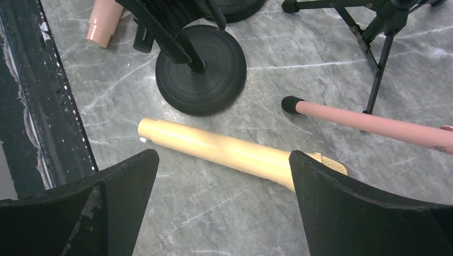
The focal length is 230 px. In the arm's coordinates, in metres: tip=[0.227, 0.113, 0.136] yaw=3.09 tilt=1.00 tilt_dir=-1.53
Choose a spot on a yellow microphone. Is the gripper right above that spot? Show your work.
Yellow microphone: at (260, 160)
Going straight down, the gripper lands at: (238, 155)
Error right in the picture ≈ 0.023 m
Error up in the picture ≈ -0.004 m
Picture right, in the arm's axes = (cos(yaw), sin(yaw)) = (cos(3.09), sin(3.09)) = (-0.999, 0.052)
Picture up, in the arm's axes = (-sin(yaw), cos(yaw)) = (-0.052, -0.999)
Move = error right × picture right + error up × picture up = 0.023 × (-0.999, 0.052) + (-0.004) × (-0.052, -0.999) = (-0.023, 0.005) m
Goal = tip + move = (0.227, 0.113) + (-0.023, 0.005) = (0.204, 0.118) m
Length of the move = √((-0.023)² + 0.005²) = 0.024 m
Lined up (within 0.02 m)? 0.024 ≥ 0.02, so no
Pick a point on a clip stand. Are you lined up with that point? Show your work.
Clip stand: at (380, 25)
Going straight down, the gripper lands at: (238, 155)
Error right in the picture ≈ 0.139 m
Error up in the picture ≈ 0.124 m
Picture right, in the arm's axes = (cos(yaw), sin(yaw)) = (cos(3.09), sin(3.09)) = (-0.999, 0.052)
Picture up, in the arm's axes = (-sin(yaw), cos(yaw)) = (-0.052, -0.999)
Move = error right × picture right + error up × picture up = 0.139 × (-0.999, 0.052) + 0.124 × (-0.052, -0.999) = (-0.145, -0.117) m
Goal = tip + move = (0.227, 0.113) + (-0.145, -0.117) = (0.082, -0.004) m
Length of the move = √((-0.145)² + (-0.117)²) = 0.186 m
Lined up (within 0.02 m)? 0.186 ≥ 0.02, so no
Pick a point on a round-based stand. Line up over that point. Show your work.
Round-based stand: at (200, 93)
Going straight down, the gripper lands at: (238, 155)
Error right in the picture ≈ -0.047 m
Error up in the picture ≈ 0.075 m
Picture right, in the arm's axes = (cos(yaw), sin(yaw)) = (cos(3.09), sin(3.09)) = (-0.999, 0.052)
Picture up, in the arm's axes = (-sin(yaw), cos(yaw)) = (-0.052, -0.999)
Move = error right × picture right + error up × picture up = -0.047 × (-0.999, 0.052) + 0.075 × (-0.052, -0.999) = (0.043, -0.077) m
Goal = tip + move = (0.227, 0.113) + (0.043, -0.077) = (0.270, 0.036) m
Length of the move = √(0.043² + (-0.077)²) = 0.088 m
Already lined up (within 0.02 m)? 0.088 ≥ 0.02, so no
